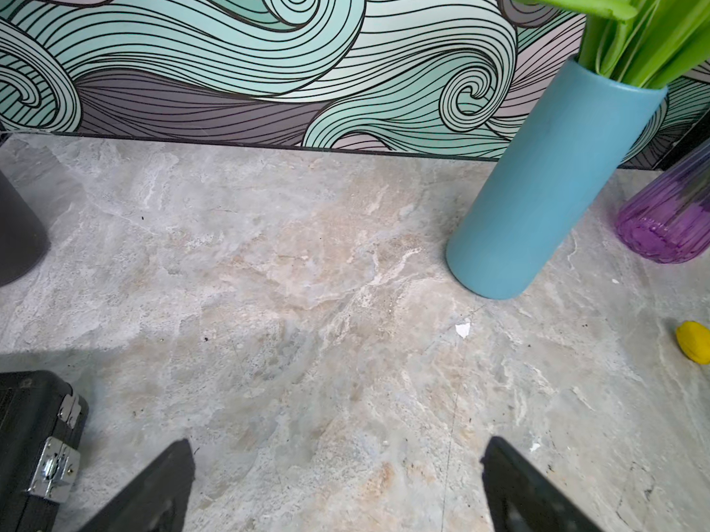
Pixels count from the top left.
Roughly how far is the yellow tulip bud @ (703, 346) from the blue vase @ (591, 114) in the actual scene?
11.9 inches
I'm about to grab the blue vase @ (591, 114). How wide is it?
3.3 inches
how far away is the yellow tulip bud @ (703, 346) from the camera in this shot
13.7 inches
